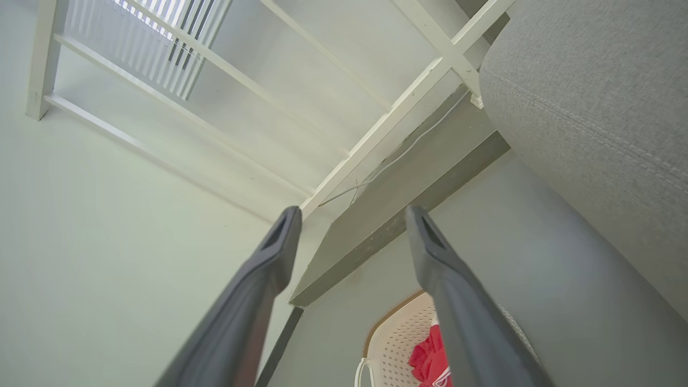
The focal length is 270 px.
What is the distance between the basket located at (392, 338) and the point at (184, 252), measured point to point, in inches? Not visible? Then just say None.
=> That's roughly 29.2 inches.
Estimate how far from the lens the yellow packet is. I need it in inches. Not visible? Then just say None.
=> None
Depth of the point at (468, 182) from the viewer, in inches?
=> 28.3 inches from the camera.
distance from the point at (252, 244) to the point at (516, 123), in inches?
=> I'd say 36.3 inches.
